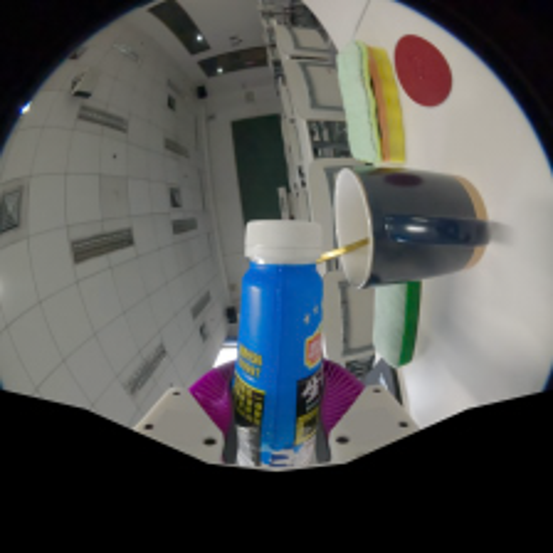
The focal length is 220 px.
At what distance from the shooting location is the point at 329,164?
78.8 centimetres

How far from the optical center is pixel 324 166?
0.789 m

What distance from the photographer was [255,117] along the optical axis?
4836 millimetres

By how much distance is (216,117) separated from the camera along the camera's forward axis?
4884 millimetres
